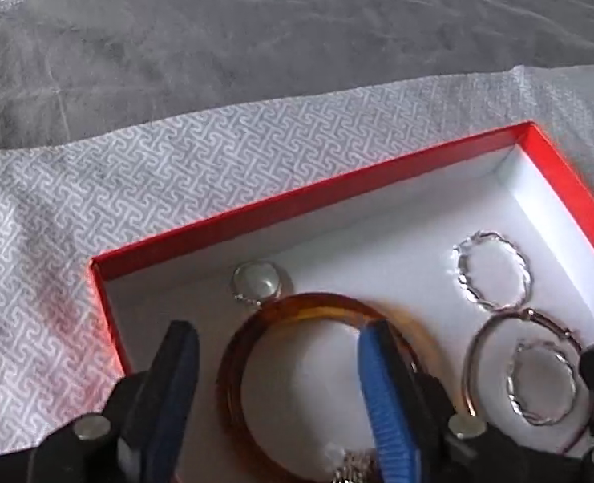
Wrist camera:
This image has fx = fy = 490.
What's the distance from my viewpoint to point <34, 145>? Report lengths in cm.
~20 cm
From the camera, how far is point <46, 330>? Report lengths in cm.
~16 cm
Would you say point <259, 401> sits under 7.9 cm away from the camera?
No
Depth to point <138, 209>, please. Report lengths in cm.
~19 cm
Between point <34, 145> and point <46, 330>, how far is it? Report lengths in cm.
~9 cm
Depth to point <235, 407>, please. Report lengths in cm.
~15 cm
